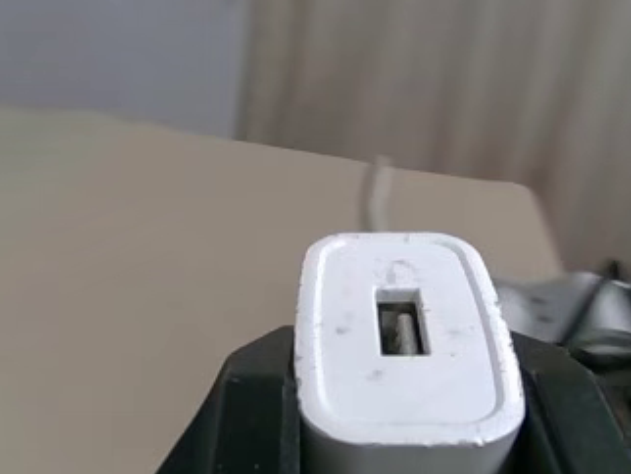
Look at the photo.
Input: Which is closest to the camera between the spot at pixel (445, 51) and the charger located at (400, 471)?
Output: charger located at (400, 471)
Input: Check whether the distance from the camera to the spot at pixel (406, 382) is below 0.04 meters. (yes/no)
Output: no
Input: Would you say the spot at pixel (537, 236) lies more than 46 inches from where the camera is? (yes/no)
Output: no
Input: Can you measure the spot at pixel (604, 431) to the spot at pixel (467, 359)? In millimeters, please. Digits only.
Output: 15
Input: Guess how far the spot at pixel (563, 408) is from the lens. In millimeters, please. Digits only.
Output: 73
